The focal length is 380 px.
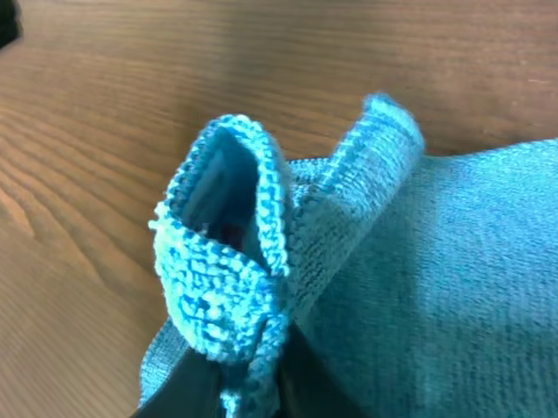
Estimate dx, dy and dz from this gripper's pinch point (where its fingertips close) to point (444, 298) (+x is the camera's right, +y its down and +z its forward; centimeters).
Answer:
(6.5, -0.4, 4.0)

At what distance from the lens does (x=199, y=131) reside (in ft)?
0.702

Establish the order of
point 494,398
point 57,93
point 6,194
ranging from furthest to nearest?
point 57,93
point 6,194
point 494,398

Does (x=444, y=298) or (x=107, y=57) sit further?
(x=107, y=57)

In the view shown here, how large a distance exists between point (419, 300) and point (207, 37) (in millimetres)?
200

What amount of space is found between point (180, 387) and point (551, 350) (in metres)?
0.115

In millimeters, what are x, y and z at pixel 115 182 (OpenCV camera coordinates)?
(-101, -16, 226)

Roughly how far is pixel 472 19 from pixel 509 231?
10.2cm

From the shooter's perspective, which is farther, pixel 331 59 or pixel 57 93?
pixel 57 93

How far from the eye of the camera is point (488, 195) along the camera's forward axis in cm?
14.2

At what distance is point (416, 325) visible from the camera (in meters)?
0.134

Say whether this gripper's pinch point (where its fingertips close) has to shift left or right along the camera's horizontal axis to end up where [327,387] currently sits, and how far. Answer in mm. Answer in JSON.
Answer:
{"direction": "right", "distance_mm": 17}

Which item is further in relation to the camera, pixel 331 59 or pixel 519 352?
pixel 331 59

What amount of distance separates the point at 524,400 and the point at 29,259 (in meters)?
0.262

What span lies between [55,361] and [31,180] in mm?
136

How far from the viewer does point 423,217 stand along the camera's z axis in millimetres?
147

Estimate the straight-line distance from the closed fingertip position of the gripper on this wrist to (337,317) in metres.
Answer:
0.057

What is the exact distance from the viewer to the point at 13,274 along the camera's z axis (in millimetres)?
232

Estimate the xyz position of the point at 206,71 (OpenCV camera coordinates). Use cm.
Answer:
(-4.5, -8.5, 22.9)

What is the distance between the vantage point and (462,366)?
12.6 cm

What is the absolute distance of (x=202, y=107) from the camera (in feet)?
0.720

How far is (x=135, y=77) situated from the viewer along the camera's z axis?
25.3cm

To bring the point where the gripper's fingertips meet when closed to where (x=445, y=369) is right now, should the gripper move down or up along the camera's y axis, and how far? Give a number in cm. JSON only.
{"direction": "down", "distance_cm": 1.8}

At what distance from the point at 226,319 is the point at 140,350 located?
0.127 metres

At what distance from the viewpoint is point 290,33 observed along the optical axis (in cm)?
21.4

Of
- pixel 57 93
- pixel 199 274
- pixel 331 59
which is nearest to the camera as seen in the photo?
pixel 199 274

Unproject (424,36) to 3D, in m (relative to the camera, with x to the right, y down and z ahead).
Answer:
(0.068, -0.081, 0.182)
